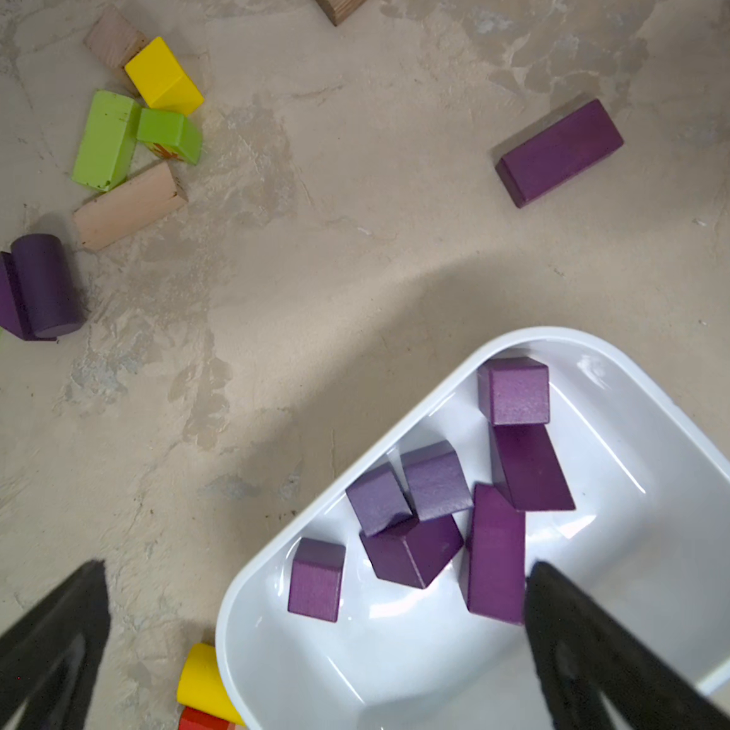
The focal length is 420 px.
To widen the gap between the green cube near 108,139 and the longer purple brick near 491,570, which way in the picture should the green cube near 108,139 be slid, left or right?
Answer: left
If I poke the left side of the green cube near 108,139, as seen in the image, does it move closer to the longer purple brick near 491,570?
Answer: yes
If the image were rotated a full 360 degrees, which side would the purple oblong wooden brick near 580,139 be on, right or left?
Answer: right
